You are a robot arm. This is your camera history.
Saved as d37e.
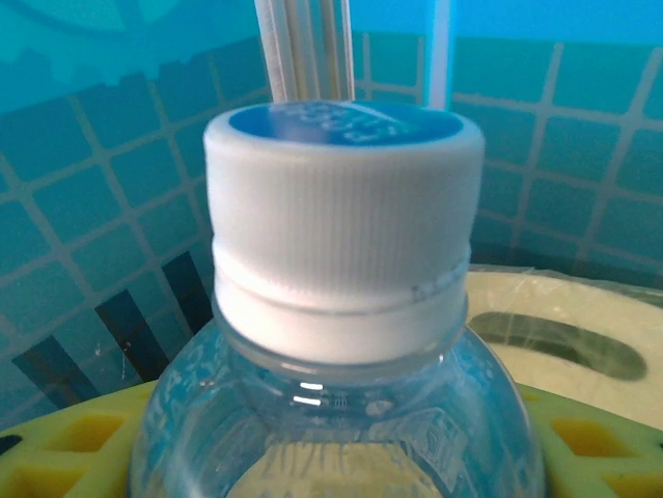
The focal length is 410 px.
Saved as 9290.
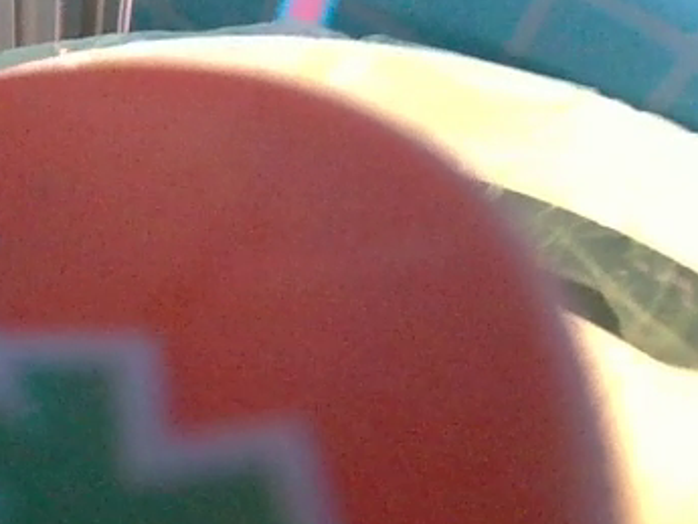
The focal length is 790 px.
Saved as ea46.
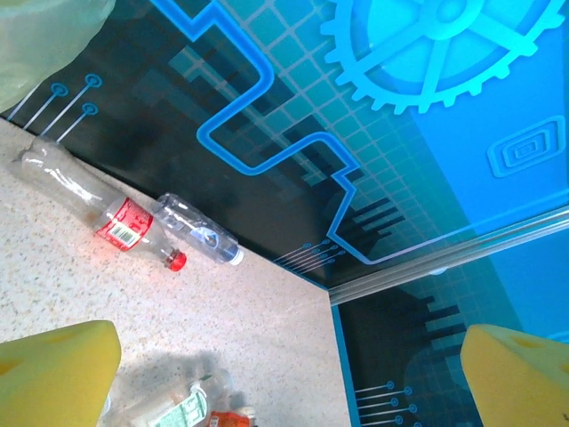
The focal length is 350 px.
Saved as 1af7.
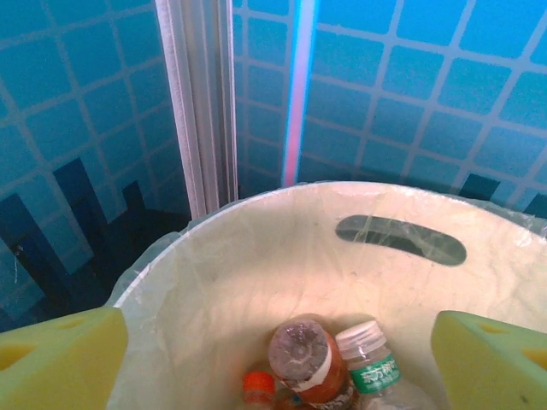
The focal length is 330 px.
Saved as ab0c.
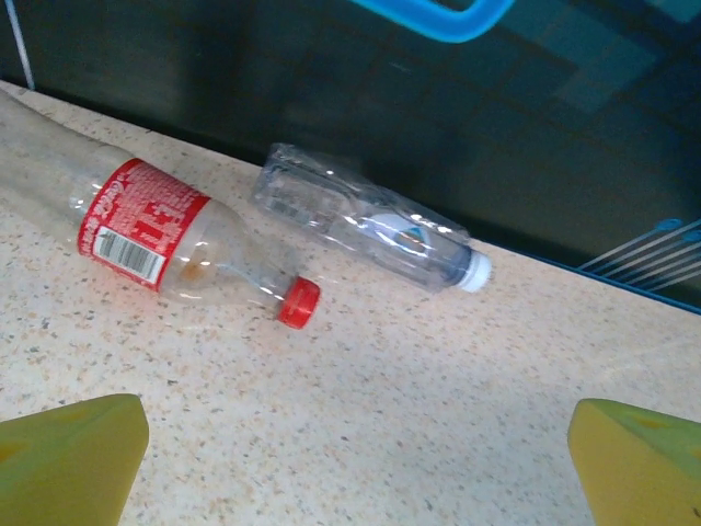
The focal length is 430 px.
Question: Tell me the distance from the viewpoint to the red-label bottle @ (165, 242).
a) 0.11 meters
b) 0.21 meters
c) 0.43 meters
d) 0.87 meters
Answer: b

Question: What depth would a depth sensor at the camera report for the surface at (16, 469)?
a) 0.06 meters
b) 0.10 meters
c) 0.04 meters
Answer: a

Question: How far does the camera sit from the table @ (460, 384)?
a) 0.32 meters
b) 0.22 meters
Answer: a

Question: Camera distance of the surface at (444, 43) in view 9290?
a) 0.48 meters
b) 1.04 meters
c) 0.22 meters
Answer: c

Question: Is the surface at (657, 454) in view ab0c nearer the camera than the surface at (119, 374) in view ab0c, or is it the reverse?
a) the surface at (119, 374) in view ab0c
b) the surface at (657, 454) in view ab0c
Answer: b

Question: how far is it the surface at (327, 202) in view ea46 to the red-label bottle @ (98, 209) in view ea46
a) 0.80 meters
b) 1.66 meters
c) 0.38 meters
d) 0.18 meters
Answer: c

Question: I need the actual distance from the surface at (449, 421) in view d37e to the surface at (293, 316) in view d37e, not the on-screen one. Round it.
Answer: 0.03 meters

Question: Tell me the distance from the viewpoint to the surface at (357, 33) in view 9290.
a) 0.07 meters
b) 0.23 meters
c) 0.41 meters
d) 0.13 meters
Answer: b

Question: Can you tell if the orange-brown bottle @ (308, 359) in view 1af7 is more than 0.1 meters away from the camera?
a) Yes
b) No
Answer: a

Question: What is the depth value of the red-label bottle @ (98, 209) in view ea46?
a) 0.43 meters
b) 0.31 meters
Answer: a

